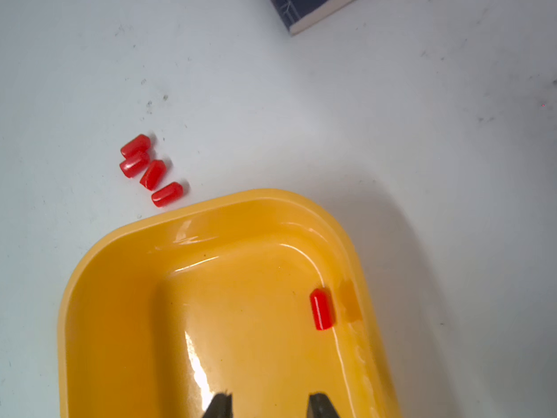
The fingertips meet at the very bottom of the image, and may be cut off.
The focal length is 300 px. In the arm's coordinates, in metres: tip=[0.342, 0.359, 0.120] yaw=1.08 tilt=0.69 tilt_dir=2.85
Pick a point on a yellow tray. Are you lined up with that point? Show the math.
Yellow tray: pixel (186, 314)
Spot straight below the gripper: (290, 358)
Offset right in the image ≈ -0.074 m
Offset up in the image ≈ 0.025 m
Image right, in the arm's axes = (cos(yaw), sin(yaw)) = (cos(1.08), sin(1.08)) = (0.471, 0.882)
Image up, in the arm's axes = (-sin(yaw), cos(yaw)) = (-0.882, 0.471)
Move = offset right × image right + offset up × image up = -0.074 × (0.471, 0.882) + 0.025 × (-0.882, 0.471) = (-0.057, -0.053) m
Goal = tip + move = (0.342, 0.359) + (-0.057, -0.053) = (0.285, 0.306) m
Length of the move = √((-0.057)² + (-0.053)²) = 0.078 m
Lined up (within 0.02 m)? 0.078 ≥ 0.02, so no
